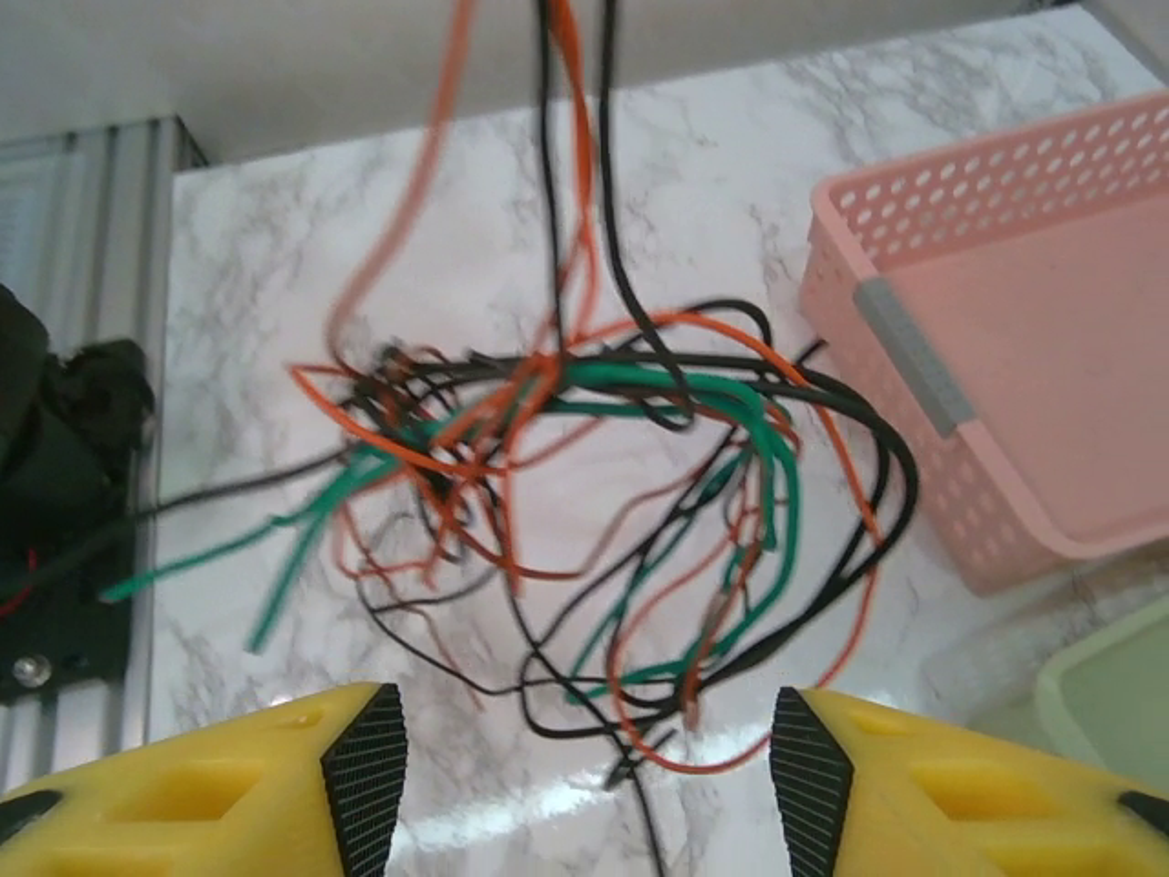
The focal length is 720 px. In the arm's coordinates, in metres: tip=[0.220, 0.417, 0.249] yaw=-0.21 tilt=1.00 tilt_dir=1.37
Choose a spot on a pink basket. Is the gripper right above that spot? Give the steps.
Pink basket: pixel (983, 291)
Going straight down, the gripper lands at: (595, 829)
Offset right in the image ≈ 0.228 m
Offset up in the image ≈ 0.280 m
Image right, in the arm's axes = (cos(yaw), sin(yaw)) = (cos(-0.21), sin(-0.21)) = (0.978, -0.208)
Image up, in the arm's axes = (-sin(yaw), cos(yaw)) = (0.208, 0.978)
Move = offset right × image right + offset up × image up = 0.228 × (0.978, -0.208) + 0.280 × (0.208, 0.978) = (0.281, 0.226) m
Target = tip + move = (0.220, 0.417) + (0.281, 0.226) = (0.501, 0.643) m
Distance to move = √(0.281² + 0.226²) = 0.361 m
Lined up (within 0.02 m)? 0.361 ≥ 0.02, so no
